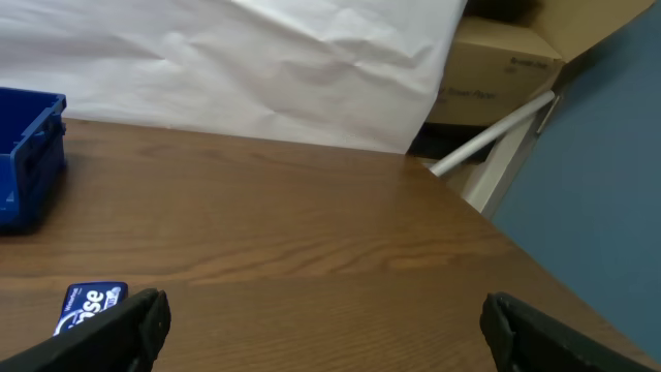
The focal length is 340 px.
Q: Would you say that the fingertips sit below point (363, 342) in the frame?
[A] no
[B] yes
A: A
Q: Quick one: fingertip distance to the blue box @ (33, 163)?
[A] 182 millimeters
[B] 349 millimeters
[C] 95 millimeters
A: B
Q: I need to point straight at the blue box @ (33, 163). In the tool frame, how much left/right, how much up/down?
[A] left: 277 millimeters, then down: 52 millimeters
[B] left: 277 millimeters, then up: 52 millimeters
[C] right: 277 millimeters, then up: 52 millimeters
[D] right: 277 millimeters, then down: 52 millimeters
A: A
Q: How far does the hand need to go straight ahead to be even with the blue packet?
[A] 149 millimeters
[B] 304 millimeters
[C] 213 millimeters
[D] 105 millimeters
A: D
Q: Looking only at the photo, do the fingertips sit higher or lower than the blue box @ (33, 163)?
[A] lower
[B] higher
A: A
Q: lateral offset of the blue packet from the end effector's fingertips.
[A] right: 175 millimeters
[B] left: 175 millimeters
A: B
